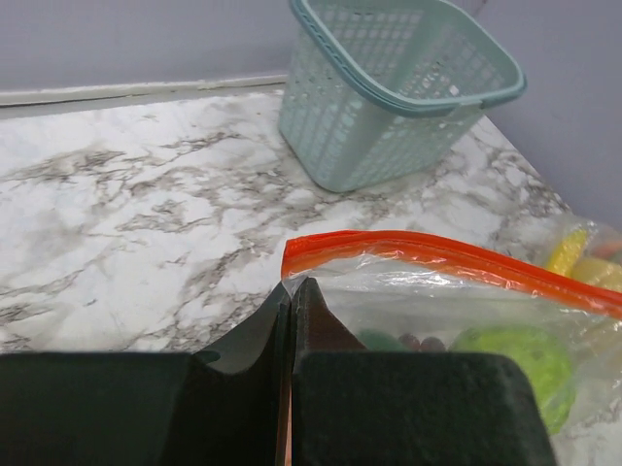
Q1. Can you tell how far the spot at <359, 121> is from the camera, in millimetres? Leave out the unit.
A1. 381

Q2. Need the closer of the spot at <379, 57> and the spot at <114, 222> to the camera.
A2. spot at <114, 222>

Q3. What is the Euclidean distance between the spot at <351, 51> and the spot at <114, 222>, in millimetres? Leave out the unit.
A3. 375

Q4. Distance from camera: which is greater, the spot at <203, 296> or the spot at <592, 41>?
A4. spot at <592, 41>

